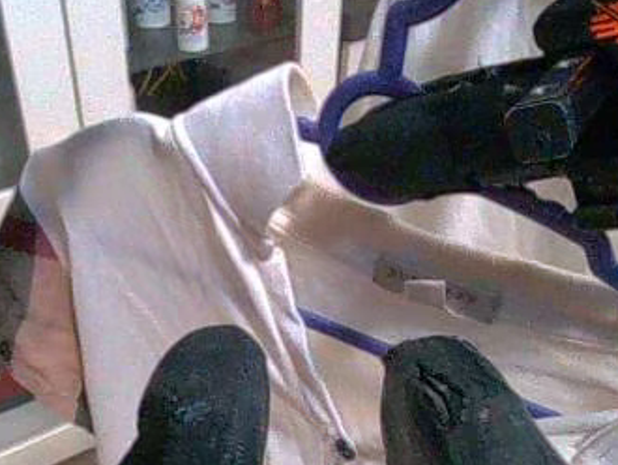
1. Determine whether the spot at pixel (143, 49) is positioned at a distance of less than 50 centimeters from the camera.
no
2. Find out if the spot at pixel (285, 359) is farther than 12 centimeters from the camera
yes
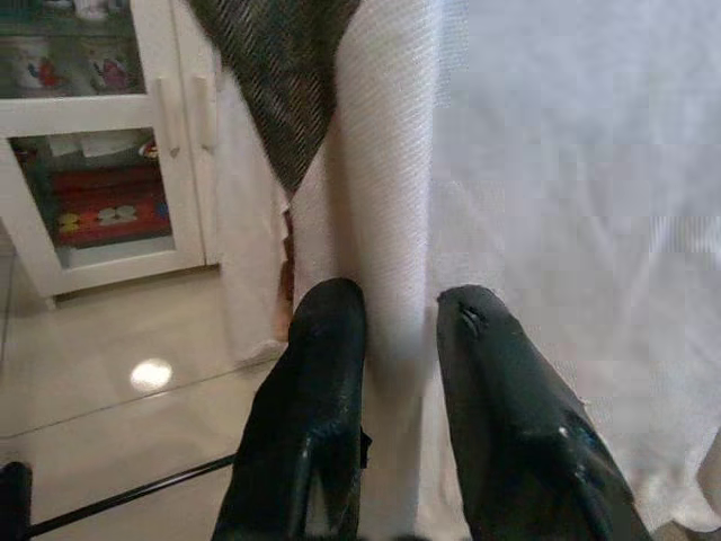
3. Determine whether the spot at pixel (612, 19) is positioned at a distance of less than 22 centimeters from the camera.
yes
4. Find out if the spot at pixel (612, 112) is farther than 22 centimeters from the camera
no
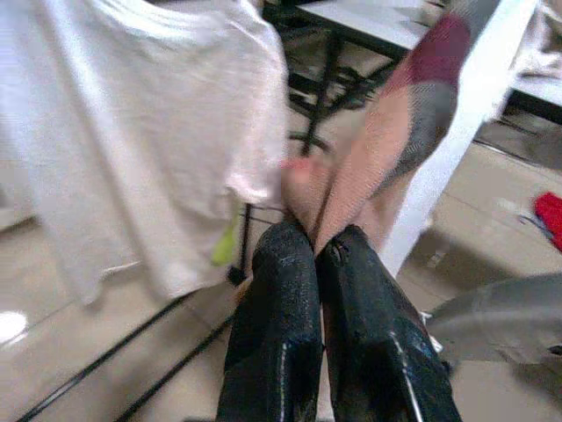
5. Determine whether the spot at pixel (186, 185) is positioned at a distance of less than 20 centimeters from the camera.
no
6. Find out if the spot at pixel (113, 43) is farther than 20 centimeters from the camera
yes
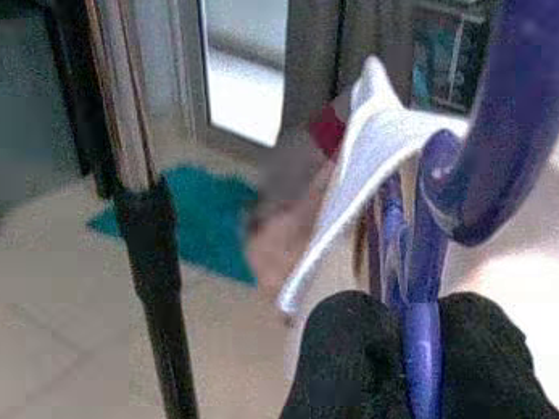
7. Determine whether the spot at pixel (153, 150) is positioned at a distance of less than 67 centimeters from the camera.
yes
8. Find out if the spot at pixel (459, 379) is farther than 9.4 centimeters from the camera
no
